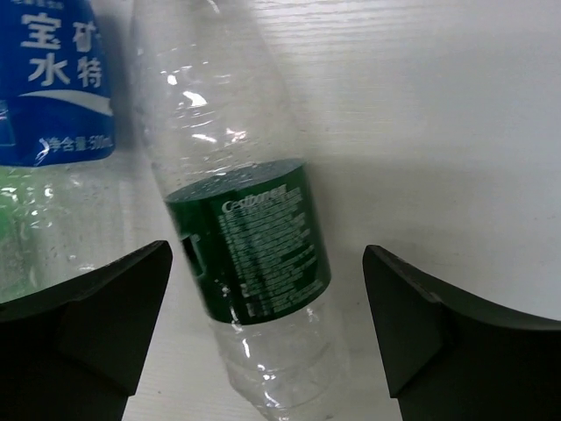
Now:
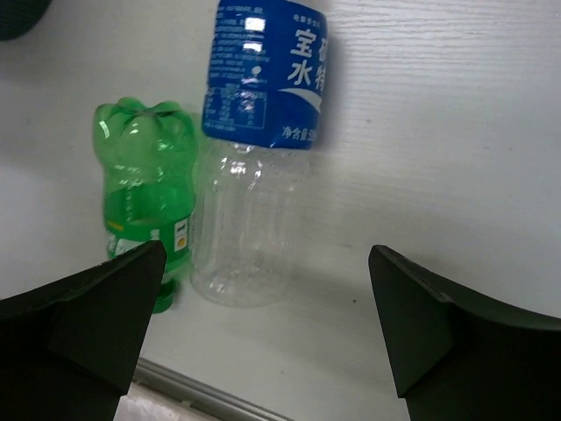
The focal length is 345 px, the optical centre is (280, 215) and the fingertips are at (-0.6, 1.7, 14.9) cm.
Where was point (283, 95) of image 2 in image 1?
[31, 100]
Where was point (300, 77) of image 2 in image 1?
[49, 76]
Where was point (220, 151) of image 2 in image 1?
out of view
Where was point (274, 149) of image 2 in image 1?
[45, 167]
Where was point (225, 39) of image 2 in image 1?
out of view
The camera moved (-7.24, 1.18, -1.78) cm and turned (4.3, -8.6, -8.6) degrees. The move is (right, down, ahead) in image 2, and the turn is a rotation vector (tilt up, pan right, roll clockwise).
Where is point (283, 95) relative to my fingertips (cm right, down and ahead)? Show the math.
In image 1: (31, 100)
Lens distortion: small
Without the rotation = (31, 100) rotated by (-4.3, 8.6, 8.6) degrees = (122, 108)
Shift in x = 122 - 283 = -161 px
Pixels from centre = 122 - 280 = -158 px
Depth = (focal length * move right - pixels from centre * move ahead) / shift = (345 * (-7.24) - (-158) * (-1.78)) / (-161) = (-2497.8 - 281.24) / (-161) = -2779.04 / (-161) = 17.3 cm
Right of the camera = (x - centre x) * depth / focal length = (283 - 280) * 17.3 / 345 = 0.2 cm
Down from the camera = (y - centre y) * depth / focal length = (95 - 215) * 17.3 / 345 = -6.0 cm
Offset = (right, down, depth) - fingertips = (0.2, -6.0, 17.3) - (-0.6, 1.7, 14.9) = (0.8, -7.7, 2.4) cm
Between the fingers? no
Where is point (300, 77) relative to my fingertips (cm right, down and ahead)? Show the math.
In image 1: (49, 76)
Lens distortion: small
Without the rotation = (49, 76) rotated by (-4.3, 8.6, 8.6) degrees = (141, 89)
Shift in x = 141 - 300 = -159 px
Pixels from centre = 141 - 280 = -139 px
Depth = (focal length * move right - pixels from centre * move ahead) / shift = (345 * (-7.24) - (-139) * (-1.78)) / (-159) = (-2497.8 - 247.42) / (-159) = -2745.22 / (-159) = 17.3 cm
Right of the camera = (x - centre x) * depth / focal length = (300 - 280) * 17.3 / 345 = 1.0 cm
Down from the camera = (y - centre y) * depth / focal length = (77 - 215) * 17.3 / 345 = -6.9 cm
Offset = (right, down, depth) - fingertips = (1.0, -6.9, 17.3) - (-0.6, 1.7, 14.9) = (1.6, -8.6, 2.4) cm
Between the fingers? no
